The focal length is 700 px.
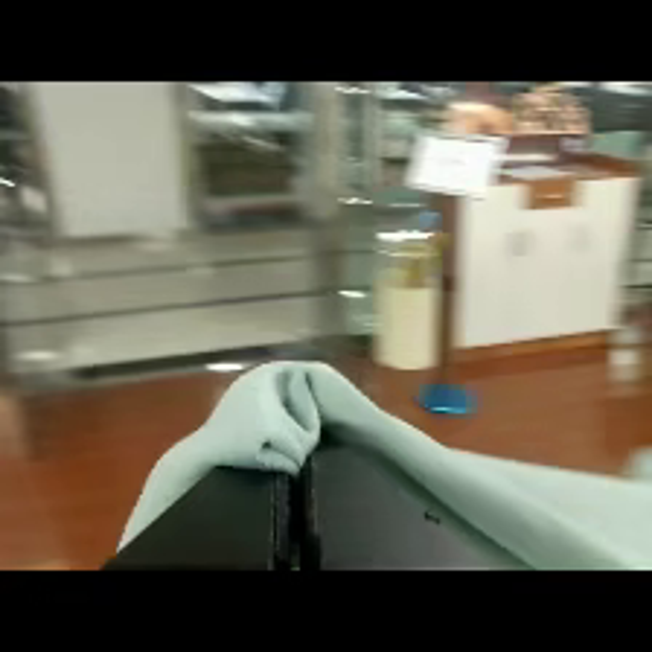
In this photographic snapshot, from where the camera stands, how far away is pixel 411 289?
2.942m

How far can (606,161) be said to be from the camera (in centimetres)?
326.1

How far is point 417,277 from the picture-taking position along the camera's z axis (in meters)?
2.949
